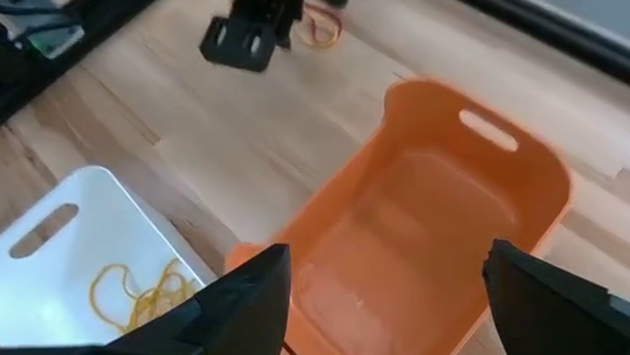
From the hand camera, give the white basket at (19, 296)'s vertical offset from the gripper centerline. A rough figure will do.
down by 5 in
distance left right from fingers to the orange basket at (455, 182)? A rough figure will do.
right by 3 in
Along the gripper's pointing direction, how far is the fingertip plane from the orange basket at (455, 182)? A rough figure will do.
9 in
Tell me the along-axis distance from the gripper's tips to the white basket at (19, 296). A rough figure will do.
7 in
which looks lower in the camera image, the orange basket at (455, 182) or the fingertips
the fingertips
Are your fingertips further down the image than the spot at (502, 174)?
yes
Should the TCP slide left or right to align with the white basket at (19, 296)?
left
